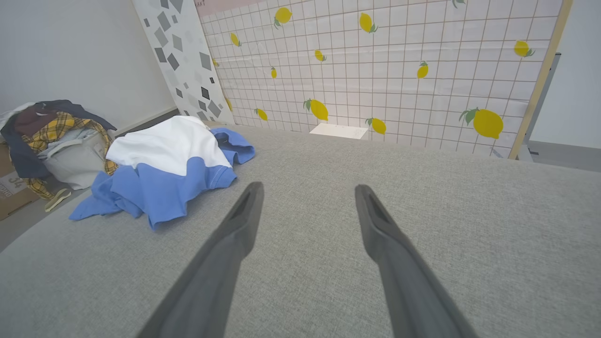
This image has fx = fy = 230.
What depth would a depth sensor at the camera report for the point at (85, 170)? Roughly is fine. 117 cm
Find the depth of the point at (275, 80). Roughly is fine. 98 cm
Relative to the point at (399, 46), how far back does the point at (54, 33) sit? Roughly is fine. 56 cm
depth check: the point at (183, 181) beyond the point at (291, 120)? No
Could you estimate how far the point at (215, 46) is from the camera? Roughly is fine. 106 cm
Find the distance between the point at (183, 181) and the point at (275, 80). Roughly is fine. 80 cm
